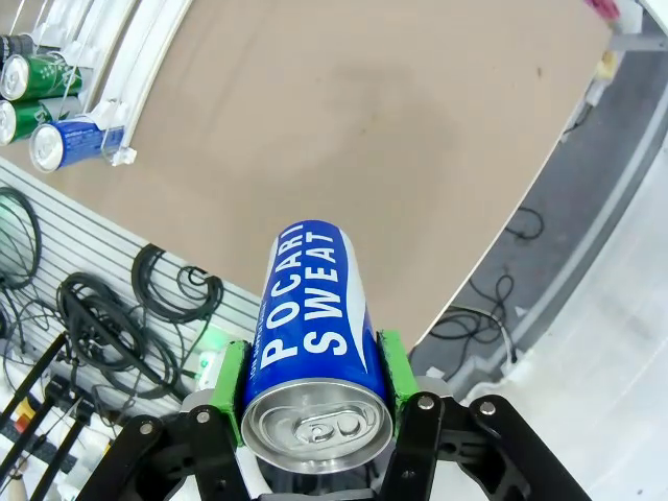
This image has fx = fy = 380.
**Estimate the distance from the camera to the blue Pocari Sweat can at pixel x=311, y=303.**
Roughly 13.7 cm.

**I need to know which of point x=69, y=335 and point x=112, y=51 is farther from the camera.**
It's point x=69, y=335.

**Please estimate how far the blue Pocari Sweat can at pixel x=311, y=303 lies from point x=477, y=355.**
Best guess: 176.5 cm.

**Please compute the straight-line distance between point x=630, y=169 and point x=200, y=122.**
Close to 174.4 cm.

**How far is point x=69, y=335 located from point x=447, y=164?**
approx 82.1 cm

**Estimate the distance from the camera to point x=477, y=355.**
Estimated at 170.1 cm.

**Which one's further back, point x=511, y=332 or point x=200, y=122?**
Looks like point x=511, y=332.

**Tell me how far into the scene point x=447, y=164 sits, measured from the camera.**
Estimated at 44.6 cm.

